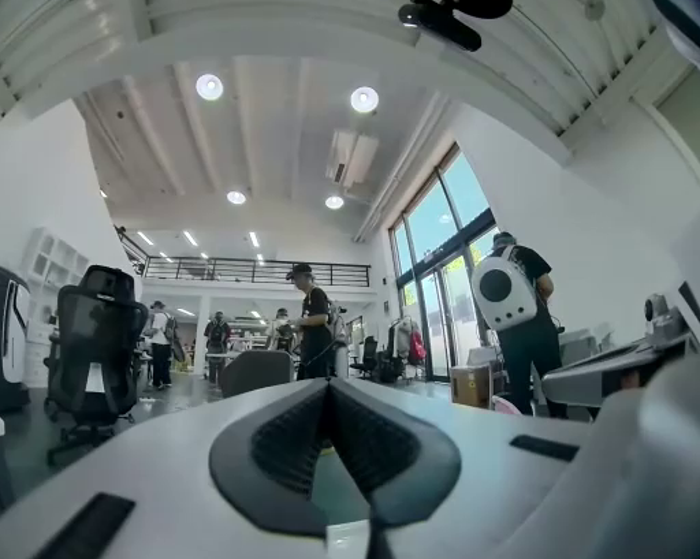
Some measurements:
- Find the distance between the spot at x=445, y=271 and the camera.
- Looks like 415.9 cm.
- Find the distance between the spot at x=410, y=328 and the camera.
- Looks like 444.7 cm.
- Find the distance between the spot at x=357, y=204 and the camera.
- Looks like 725.2 cm.
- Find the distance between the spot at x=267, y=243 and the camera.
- Looks like 637.2 cm.
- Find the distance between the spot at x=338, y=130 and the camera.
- Looks like 396.5 cm.
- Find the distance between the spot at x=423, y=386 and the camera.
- Looks like 375.6 cm.
